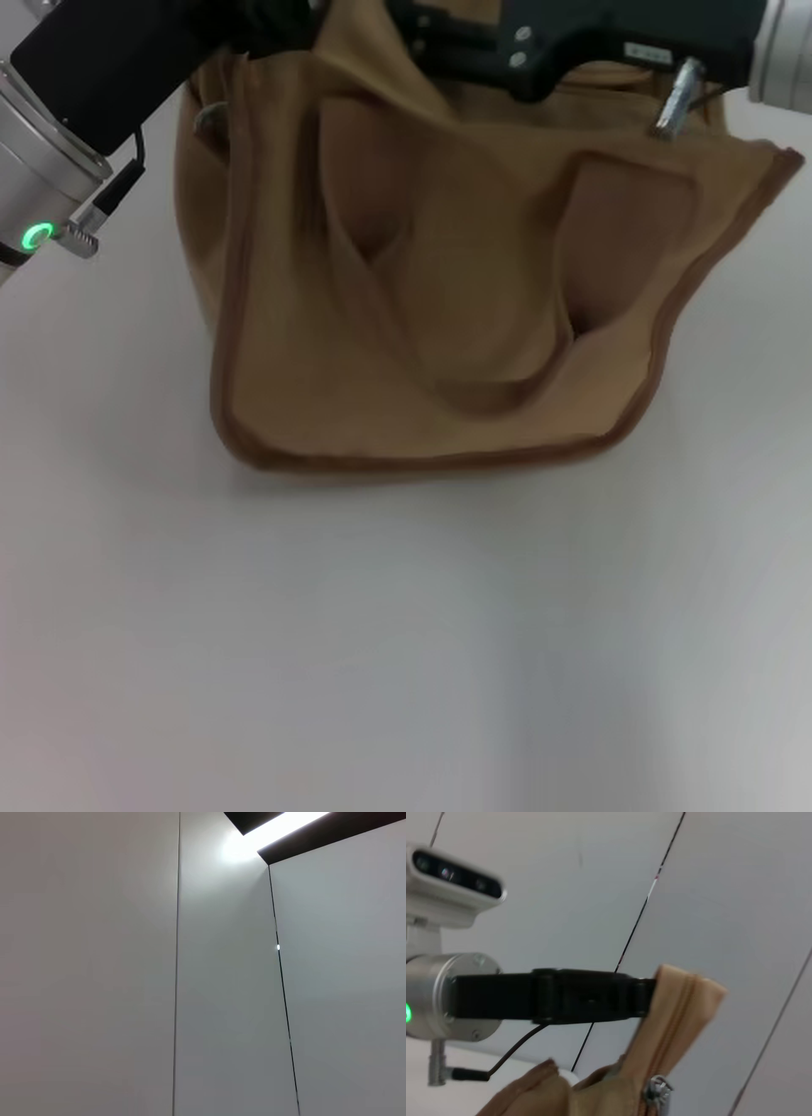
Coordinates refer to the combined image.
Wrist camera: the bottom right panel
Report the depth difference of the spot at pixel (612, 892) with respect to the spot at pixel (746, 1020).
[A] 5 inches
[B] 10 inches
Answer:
B
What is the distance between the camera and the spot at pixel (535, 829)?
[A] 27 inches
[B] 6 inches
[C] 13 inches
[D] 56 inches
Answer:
A
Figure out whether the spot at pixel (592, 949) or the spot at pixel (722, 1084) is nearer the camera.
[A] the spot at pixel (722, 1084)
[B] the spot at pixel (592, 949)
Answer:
A
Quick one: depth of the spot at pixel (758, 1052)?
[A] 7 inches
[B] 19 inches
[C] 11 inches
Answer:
B
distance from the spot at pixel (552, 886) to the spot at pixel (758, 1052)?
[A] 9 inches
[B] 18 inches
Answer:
B
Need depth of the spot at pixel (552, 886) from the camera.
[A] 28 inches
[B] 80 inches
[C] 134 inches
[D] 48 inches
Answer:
A
